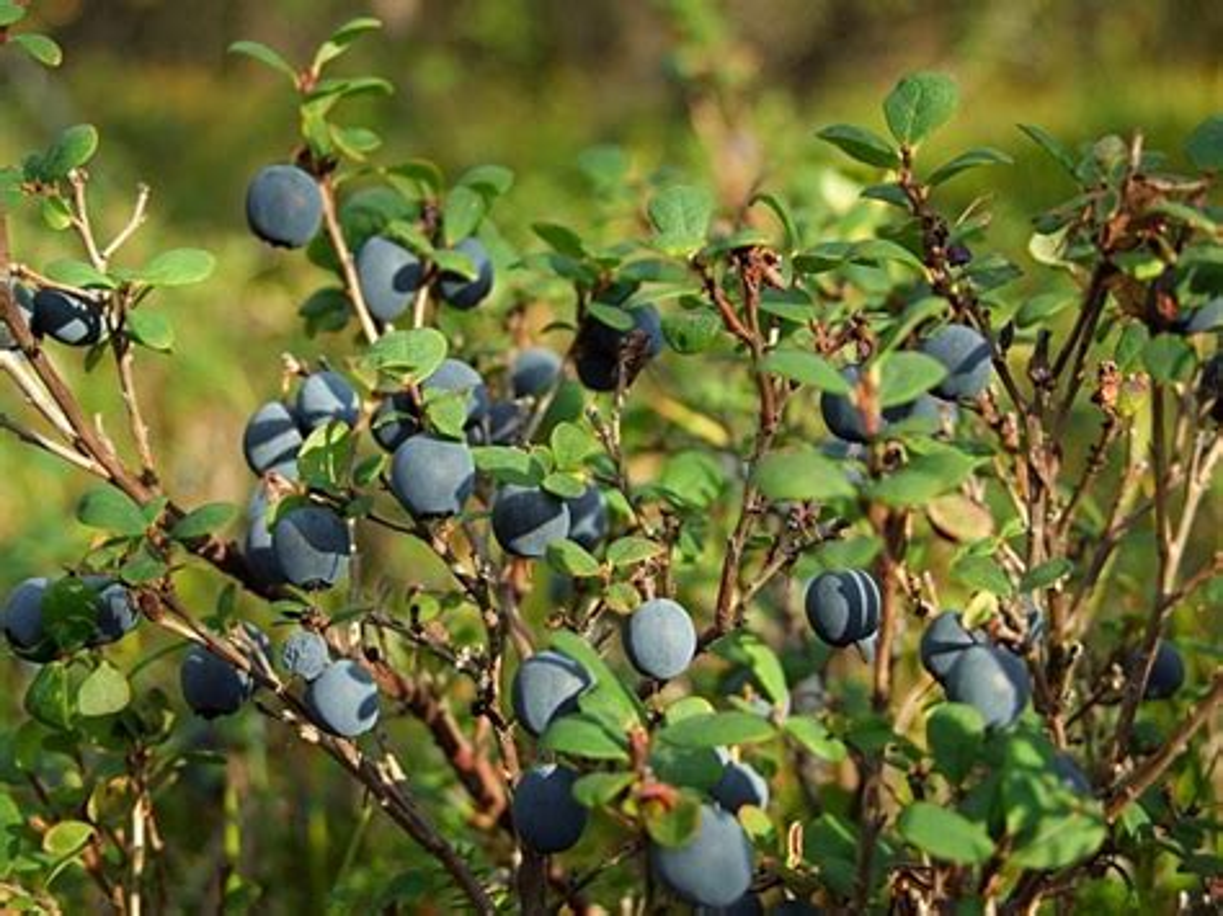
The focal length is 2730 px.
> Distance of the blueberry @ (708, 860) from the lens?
25.9 cm
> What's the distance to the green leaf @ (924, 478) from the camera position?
25.3 cm
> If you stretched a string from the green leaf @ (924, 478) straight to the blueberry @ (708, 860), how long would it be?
4.2 cm
